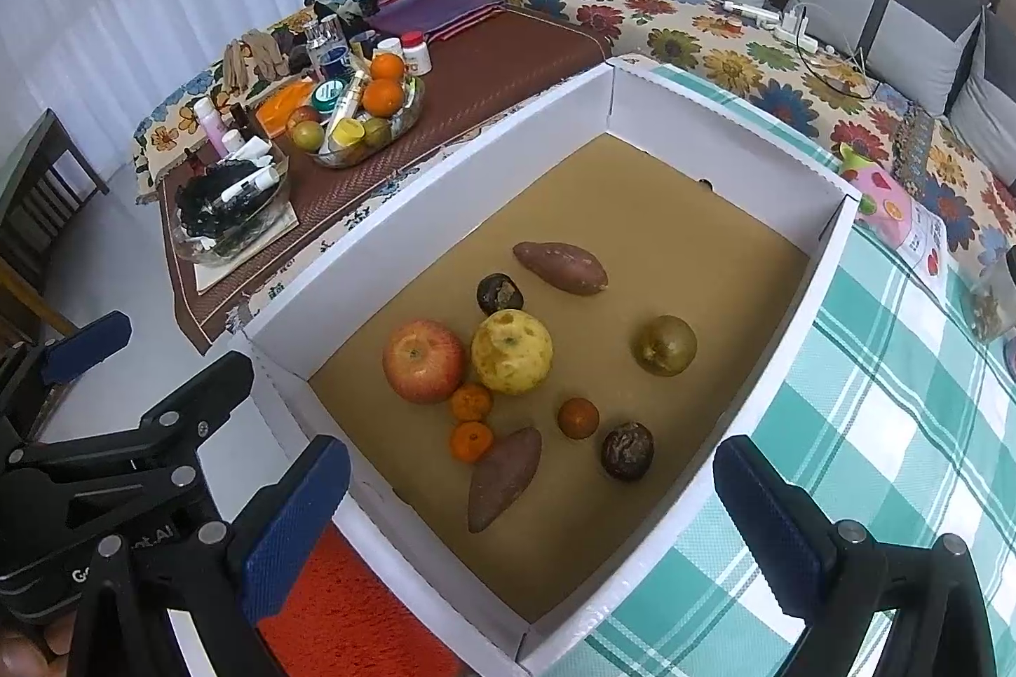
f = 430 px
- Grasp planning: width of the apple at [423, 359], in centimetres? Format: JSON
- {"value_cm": 6.4}
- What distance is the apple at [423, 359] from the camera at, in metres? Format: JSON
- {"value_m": 0.312}
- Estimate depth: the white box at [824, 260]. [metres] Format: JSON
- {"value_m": 0.282}
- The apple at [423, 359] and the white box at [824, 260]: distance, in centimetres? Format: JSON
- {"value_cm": 32.3}
